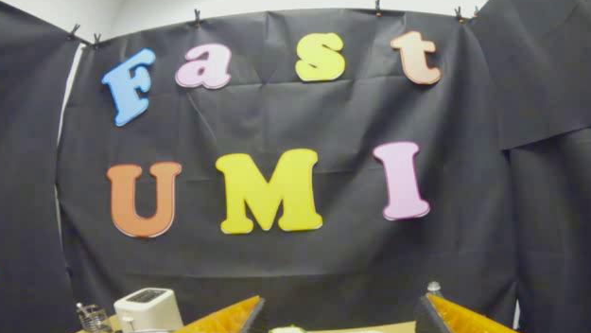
- Let me check the distance from the spot at 387,47 to the spot at 381,74. Answer in m. Leave out the unit.
= 0.169
- how far away is the spot at 459,217 from the camera in this shot
Answer in m. Leave out the unit.
= 0.949
- Quick one: depth of the spot at 80,184 in m? Leave out the unit.
= 0.982
